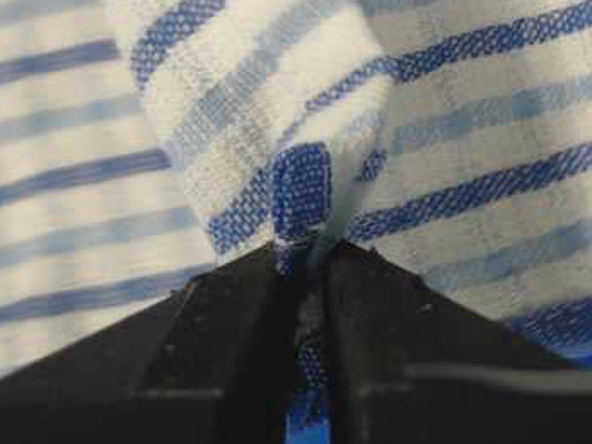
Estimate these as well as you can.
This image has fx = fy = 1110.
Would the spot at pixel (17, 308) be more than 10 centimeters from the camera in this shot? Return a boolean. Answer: True
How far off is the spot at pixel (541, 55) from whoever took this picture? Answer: Around 22.6 centimeters.
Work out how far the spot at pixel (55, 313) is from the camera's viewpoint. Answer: Around 22.7 centimeters.
